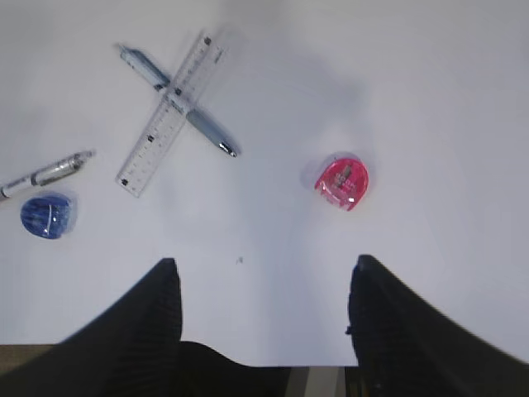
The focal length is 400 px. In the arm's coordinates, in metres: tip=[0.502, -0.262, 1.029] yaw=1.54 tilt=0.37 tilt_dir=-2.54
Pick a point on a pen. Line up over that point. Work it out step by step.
Pen: at (69, 165)
Going straight down, the gripper lands at: (315, 181)
Gap right in the image ≈ -0.226 m
Gap up in the image ≈ 0.007 m
Image right, in the arm's axes = (cos(yaw), sin(yaw)) = (cos(1.54), sin(1.54)) = (0.031, 1.000)
Image up, in the arm's axes = (-sin(yaw), cos(yaw)) = (-1.000, 0.031)
Move = gap right * image right + gap up * image up = -0.226 * (0.031, 1.000) + 0.007 * (-1.000, 0.031) = (-0.014, -0.226) m
New position = tip + move = (0.502, -0.262) + (-0.014, -0.226) = (0.488, -0.488) m
Length of the move = sqrt((-0.014)^2 + (-0.226)^2) = 0.226 m
Lined up before the move (within 0.02 m)? 0.226 >= 0.02, so no
